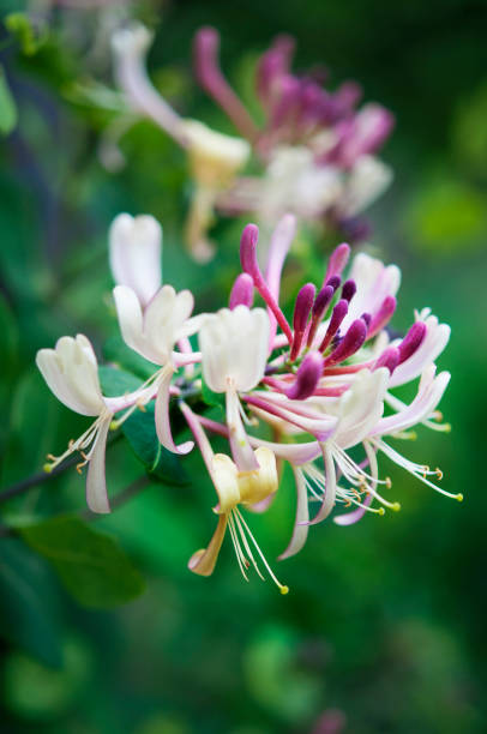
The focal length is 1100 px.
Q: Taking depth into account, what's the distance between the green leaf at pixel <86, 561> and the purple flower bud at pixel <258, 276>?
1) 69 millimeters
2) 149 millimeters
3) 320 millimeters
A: 1
